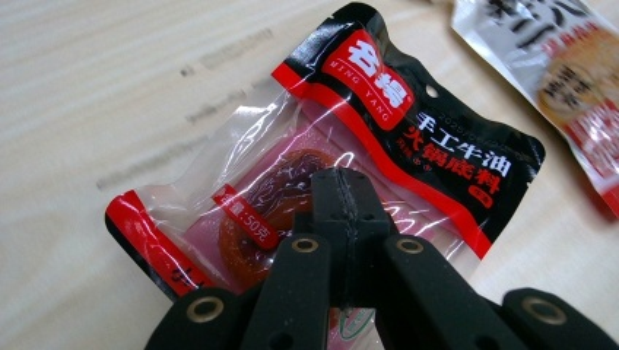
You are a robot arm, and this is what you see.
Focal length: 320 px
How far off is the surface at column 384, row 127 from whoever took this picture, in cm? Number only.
13.2
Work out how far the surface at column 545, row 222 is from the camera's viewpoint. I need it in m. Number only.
0.143
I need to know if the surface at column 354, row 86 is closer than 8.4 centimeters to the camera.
No
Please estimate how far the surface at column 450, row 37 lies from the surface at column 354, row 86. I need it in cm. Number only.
8.0
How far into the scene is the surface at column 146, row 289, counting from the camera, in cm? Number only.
11.9
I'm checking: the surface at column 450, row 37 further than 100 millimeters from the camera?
Yes
